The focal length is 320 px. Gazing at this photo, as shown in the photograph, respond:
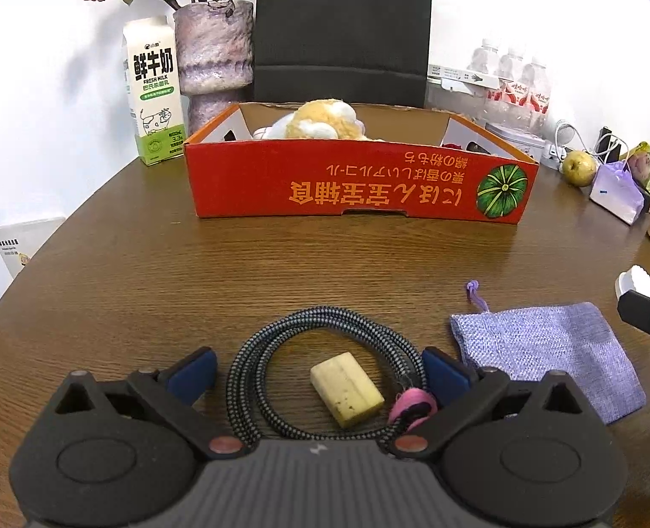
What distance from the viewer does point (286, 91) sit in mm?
407

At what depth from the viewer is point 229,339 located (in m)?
0.165

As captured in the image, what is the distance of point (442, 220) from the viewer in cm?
27.8

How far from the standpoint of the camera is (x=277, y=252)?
229mm

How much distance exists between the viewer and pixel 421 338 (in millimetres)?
169

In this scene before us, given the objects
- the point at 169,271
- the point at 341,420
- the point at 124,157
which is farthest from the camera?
the point at 124,157

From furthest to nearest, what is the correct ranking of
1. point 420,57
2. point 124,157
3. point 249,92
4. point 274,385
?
1. point 124,157
2. point 249,92
3. point 420,57
4. point 274,385

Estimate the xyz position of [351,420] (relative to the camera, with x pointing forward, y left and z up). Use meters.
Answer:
(0.120, -0.011, -0.065)

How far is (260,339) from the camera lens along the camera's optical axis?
151 millimetres

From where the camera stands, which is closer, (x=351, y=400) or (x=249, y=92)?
(x=351, y=400)

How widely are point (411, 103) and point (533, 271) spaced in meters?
0.313

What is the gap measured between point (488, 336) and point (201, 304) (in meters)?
0.171

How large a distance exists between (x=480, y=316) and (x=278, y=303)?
0.399ft

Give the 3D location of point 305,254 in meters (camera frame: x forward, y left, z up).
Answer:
(0.229, 0.014, 0.007)

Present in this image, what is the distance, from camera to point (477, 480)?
0.043 metres

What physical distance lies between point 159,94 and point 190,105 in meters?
0.068

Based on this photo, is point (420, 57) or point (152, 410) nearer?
point (152, 410)

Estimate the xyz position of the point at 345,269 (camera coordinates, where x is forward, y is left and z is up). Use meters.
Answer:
(0.217, -0.014, -0.004)

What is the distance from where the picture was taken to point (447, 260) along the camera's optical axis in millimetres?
230

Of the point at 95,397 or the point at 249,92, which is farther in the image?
the point at 249,92

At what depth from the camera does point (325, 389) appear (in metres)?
0.129

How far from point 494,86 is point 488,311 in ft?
1.264

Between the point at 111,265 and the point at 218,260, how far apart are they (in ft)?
0.312
